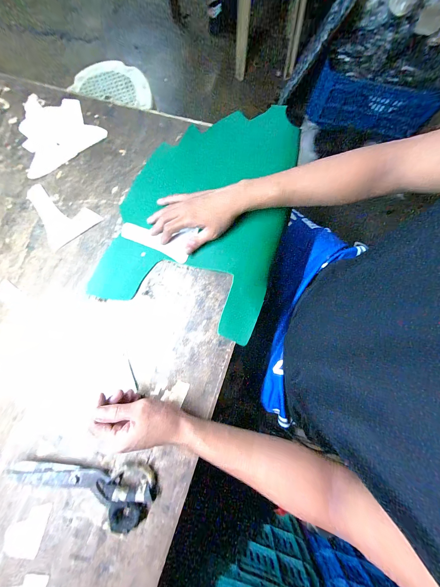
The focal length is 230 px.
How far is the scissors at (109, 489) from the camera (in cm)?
36.0
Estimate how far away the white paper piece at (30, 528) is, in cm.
36.0
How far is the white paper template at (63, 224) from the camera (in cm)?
45.3
